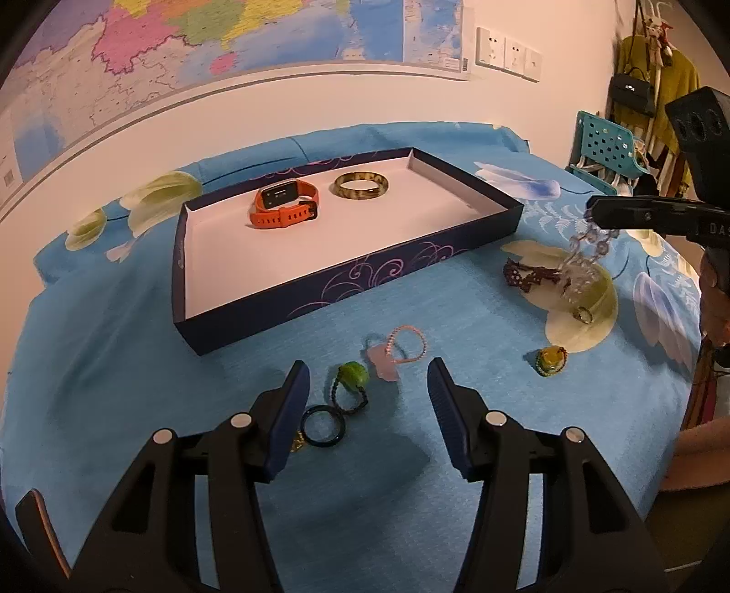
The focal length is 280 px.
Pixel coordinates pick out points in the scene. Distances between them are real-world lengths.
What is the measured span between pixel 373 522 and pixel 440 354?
9.9 centimetres

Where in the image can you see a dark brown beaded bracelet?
(524, 276)

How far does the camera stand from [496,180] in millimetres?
340

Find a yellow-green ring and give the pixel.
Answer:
(550, 360)

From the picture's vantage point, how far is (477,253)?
0.731ft

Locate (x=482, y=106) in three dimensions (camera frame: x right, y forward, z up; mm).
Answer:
(241, 456, 394)

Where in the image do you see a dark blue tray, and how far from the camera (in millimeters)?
(346,292), 181 millimeters

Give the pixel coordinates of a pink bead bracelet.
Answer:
(401,349)

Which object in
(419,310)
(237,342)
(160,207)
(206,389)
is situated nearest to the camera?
(206,389)

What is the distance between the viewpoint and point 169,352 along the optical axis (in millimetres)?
149

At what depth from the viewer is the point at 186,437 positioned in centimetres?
6.8

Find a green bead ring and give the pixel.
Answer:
(351, 378)

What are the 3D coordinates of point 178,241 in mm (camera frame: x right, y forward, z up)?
(-159, 195, 44)

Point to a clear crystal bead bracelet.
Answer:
(579, 264)

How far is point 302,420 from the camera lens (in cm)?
12.6

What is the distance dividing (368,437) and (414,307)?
0.293 feet

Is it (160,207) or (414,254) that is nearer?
(414,254)

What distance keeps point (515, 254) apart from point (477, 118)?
42.9 cm

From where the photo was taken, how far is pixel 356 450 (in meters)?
0.117

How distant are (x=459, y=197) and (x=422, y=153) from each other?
8.5 cm

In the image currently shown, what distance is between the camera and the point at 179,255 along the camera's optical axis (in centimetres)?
18.4

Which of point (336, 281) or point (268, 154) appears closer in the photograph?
point (336, 281)

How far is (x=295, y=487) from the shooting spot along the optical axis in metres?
0.102
